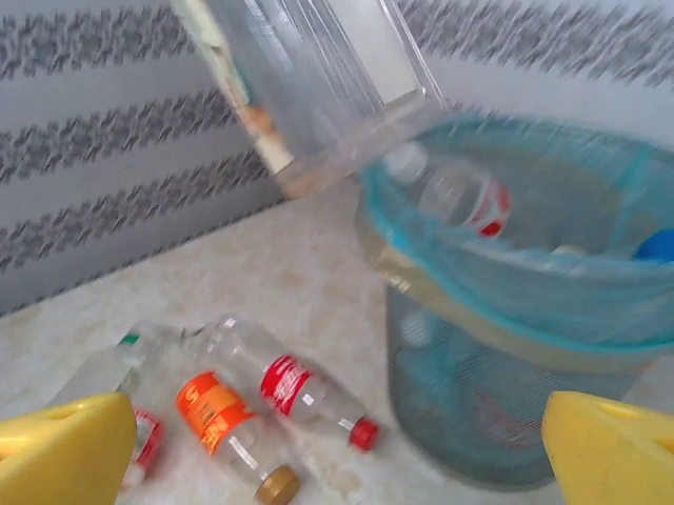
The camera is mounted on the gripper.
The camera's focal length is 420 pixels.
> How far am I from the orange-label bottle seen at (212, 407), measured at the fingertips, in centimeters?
35.4
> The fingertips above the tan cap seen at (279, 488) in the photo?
yes
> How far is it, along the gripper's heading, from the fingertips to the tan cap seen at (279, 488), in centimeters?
16.9
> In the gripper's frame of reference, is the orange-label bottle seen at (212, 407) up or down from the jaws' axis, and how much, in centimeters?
down 23.7
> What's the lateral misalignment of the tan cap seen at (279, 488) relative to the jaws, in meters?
left 0.051
